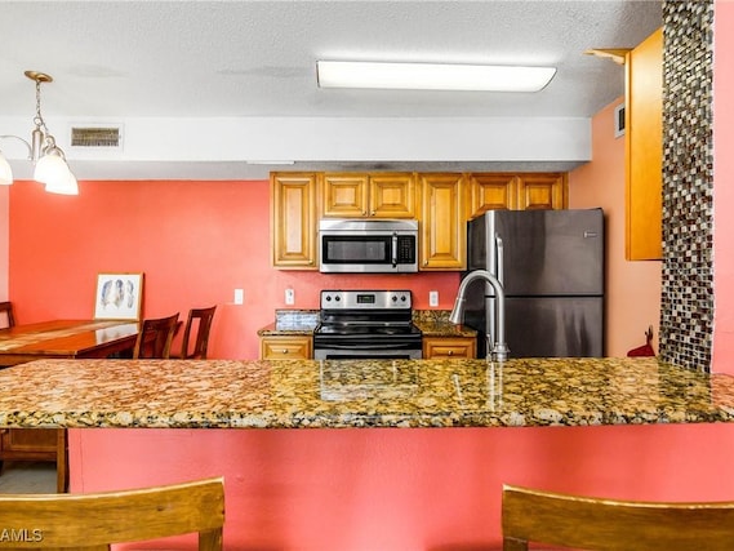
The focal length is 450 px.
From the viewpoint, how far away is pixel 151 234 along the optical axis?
3.90m

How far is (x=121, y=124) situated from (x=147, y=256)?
1215 mm

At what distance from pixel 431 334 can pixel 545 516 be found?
259 cm

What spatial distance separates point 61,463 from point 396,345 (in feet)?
6.79

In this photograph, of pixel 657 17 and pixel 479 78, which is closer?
pixel 657 17

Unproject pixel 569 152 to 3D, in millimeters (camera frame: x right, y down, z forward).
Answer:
(1388, -840, 3093)

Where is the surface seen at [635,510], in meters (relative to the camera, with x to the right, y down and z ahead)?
(0.35, 0.30, 0.58)

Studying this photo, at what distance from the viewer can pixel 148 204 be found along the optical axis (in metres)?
3.89

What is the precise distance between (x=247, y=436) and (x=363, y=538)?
1.24 feet

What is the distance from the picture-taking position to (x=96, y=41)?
2.10 m

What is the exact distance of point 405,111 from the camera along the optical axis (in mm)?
2966

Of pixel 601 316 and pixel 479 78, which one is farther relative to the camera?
pixel 601 316

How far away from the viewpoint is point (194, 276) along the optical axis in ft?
12.8

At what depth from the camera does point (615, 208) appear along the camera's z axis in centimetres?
274

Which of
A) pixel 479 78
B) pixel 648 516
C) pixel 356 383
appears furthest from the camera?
pixel 479 78

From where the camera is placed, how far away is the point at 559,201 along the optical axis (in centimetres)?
342

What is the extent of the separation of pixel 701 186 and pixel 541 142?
2069 mm

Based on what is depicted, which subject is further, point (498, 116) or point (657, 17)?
point (498, 116)

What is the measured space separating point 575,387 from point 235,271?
3296mm

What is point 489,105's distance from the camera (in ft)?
9.39

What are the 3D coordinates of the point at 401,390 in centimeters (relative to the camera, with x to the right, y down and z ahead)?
(8, 26, 101)

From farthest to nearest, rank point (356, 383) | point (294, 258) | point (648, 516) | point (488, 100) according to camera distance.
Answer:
1. point (294, 258)
2. point (488, 100)
3. point (356, 383)
4. point (648, 516)

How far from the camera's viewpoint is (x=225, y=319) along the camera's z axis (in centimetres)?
389
